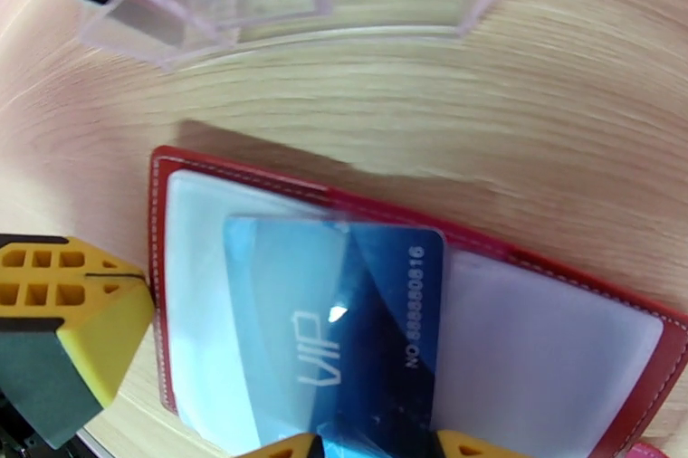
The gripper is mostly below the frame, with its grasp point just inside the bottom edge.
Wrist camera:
[request] To line the tool tip up with the blue credit card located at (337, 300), do you move up or down in the image?
[reply] Needs to go up.
[request] How far is the red wallet in front of your fingers, counting only the gripper's forward direction, in centimetres?
[reply] Still 0.9 cm.
[request] To center the red wallet on the gripper's axis, what sideways and vertical motion is required, in centimetres?
[reply] Jog 2.7 cm right and 4.9 cm up.
